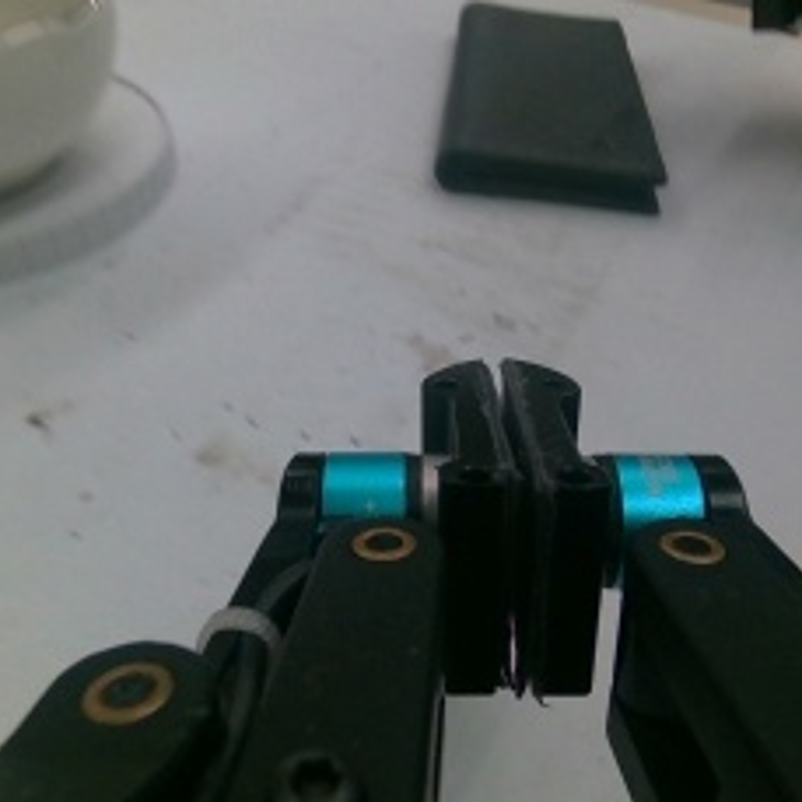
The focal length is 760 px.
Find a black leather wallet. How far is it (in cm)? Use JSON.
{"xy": [548, 131], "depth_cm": 32.0}
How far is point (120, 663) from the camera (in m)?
0.06
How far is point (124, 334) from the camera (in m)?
0.24
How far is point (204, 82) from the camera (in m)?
0.37
